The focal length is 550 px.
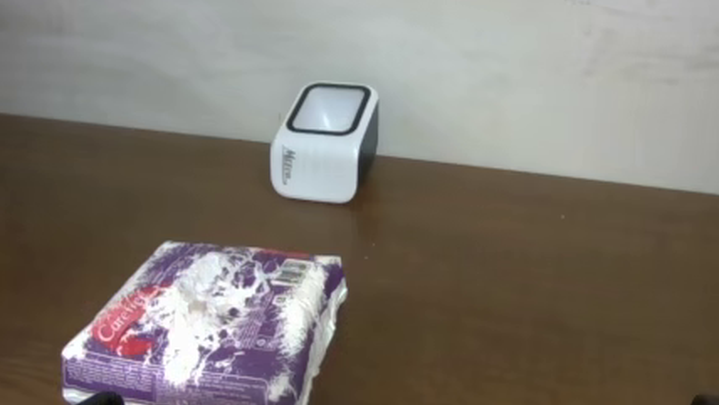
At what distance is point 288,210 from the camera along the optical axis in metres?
0.541

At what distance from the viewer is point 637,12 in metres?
0.503

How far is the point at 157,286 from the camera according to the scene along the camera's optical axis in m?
0.329

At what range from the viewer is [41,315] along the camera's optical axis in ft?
1.323

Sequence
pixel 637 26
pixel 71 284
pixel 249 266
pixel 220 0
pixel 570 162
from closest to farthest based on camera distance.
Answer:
pixel 249 266
pixel 71 284
pixel 637 26
pixel 570 162
pixel 220 0

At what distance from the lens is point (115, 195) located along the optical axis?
1.892 ft

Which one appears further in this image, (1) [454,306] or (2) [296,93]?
(2) [296,93]

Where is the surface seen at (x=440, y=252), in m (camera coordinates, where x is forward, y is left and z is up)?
(0.464, -0.071, -0.044)

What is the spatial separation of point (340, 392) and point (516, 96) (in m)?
0.383

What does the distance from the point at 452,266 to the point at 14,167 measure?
0.522 meters

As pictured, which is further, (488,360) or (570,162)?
(570,162)

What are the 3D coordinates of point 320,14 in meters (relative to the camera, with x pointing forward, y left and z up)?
(0.608, 0.042, 0.205)

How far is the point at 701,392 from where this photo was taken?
1.028ft

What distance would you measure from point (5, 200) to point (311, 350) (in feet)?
1.458

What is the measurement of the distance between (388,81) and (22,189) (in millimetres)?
406

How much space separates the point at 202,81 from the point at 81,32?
172 mm

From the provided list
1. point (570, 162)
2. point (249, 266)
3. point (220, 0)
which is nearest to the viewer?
point (249, 266)

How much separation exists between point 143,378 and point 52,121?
0.656 m

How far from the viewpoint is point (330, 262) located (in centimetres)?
34.5

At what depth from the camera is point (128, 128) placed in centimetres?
76.4

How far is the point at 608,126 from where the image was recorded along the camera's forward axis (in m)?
0.557

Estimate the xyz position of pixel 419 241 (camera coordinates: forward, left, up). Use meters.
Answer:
(0.483, -0.054, -0.035)

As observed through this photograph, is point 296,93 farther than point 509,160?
Yes
